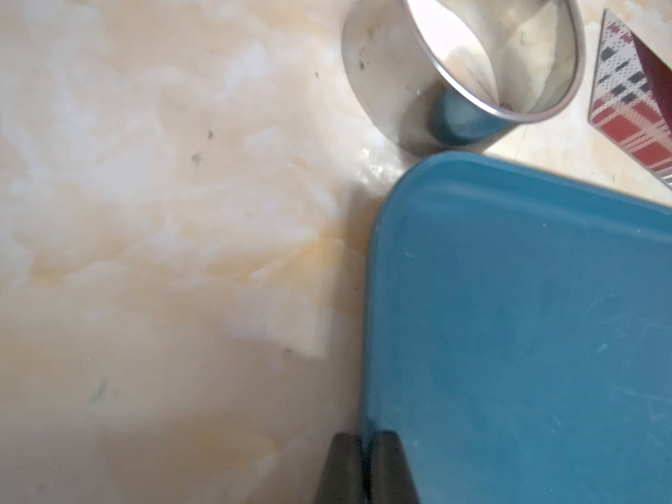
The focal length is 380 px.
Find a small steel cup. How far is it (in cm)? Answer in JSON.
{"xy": [461, 40], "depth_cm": 14.8}
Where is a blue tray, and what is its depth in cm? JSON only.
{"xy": [602, 344], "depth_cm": 13.6}
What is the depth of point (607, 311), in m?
0.14
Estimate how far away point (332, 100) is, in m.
0.12
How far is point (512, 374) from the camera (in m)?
0.12
